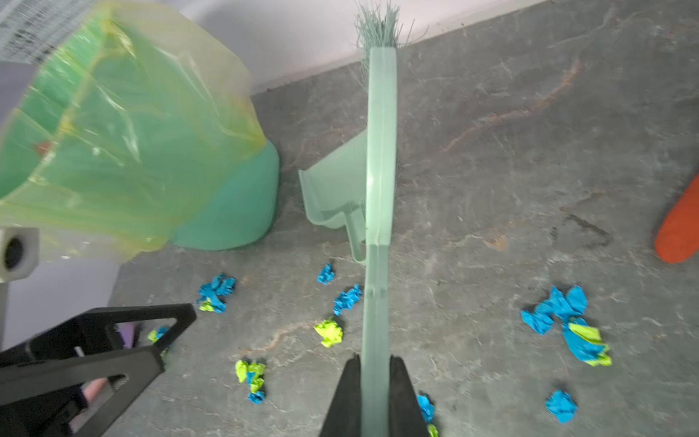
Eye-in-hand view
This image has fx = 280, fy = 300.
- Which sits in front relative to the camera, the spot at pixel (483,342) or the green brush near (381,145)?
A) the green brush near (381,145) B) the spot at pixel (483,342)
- A) the green brush near (381,145)
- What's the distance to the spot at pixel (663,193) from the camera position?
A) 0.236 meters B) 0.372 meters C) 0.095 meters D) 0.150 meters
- A) 0.236 meters
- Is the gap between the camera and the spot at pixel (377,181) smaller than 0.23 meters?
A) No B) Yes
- B) Yes
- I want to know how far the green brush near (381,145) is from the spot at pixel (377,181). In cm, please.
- 1.1 centimeters
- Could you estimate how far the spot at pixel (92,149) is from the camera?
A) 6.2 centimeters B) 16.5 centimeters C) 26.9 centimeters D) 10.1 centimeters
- C) 26.9 centimeters
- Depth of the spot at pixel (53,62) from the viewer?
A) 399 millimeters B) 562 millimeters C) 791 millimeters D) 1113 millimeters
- A) 399 millimeters
